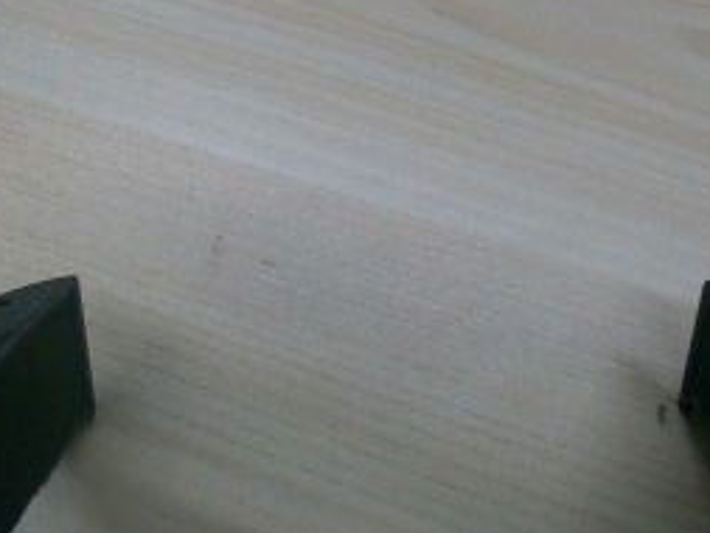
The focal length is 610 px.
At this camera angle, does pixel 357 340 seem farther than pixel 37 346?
Yes

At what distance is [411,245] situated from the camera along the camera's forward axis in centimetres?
11.2

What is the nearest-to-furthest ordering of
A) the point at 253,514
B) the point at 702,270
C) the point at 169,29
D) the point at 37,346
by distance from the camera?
the point at 37,346 → the point at 253,514 → the point at 702,270 → the point at 169,29

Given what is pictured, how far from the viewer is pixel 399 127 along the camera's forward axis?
12.3 centimetres

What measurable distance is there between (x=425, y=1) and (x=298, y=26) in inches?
1.17

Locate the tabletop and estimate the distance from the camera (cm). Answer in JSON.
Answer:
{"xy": [411, 133], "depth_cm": 12.3}

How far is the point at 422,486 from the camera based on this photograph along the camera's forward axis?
9.4 cm

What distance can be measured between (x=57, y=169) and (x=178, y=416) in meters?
0.056

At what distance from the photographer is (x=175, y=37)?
132 millimetres

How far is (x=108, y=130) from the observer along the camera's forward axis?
121mm

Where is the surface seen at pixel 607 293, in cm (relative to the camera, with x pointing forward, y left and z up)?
(10.9, -4.4, -0.5)

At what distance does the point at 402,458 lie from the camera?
96 mm

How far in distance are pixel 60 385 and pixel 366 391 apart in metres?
0.046

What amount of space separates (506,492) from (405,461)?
0.62 inches

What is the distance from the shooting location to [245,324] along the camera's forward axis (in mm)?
104

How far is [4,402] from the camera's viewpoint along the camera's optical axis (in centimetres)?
6.4

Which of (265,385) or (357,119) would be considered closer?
(265,385)

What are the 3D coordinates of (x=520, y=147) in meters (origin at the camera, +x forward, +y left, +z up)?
(0.122, -0.033, 0.024)
